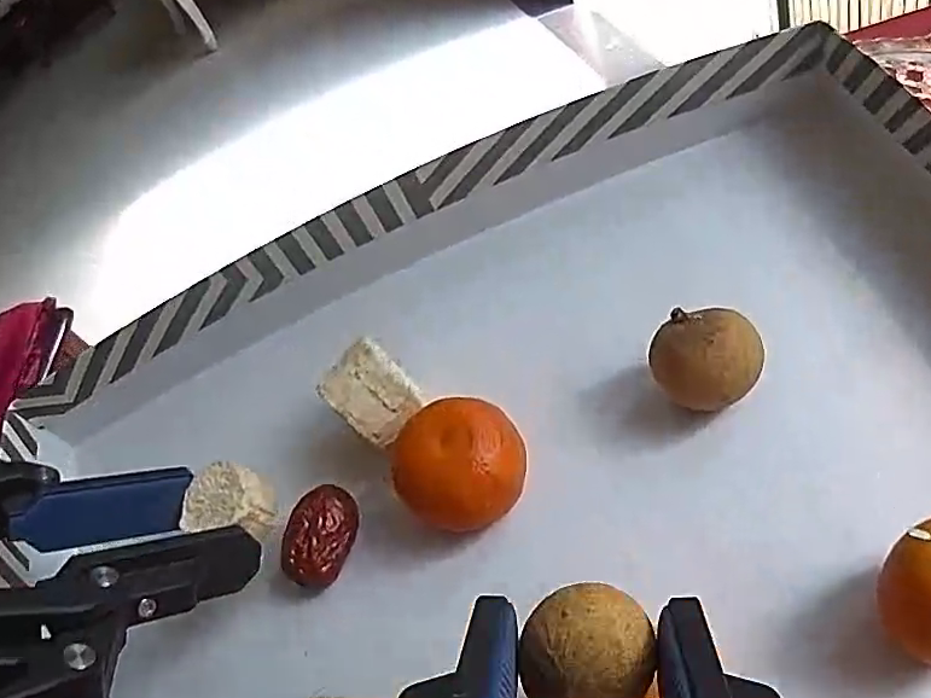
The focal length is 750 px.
* **grip width for the small orange at (461, 451):** 3.3 cm
